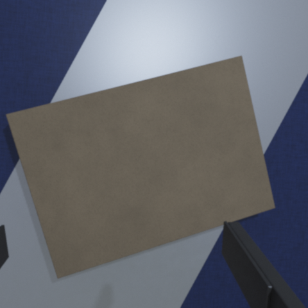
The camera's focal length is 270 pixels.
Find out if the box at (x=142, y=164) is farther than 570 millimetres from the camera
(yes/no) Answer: No
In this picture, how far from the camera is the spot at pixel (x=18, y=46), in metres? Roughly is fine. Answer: 0.28 metres
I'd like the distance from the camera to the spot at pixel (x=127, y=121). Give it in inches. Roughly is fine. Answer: 11 inches
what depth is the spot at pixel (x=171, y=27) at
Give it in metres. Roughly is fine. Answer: 0.31 metres
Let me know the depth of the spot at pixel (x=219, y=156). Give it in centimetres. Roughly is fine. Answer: 30 centimetres
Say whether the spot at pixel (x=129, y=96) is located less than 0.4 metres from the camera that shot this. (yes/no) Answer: Yes
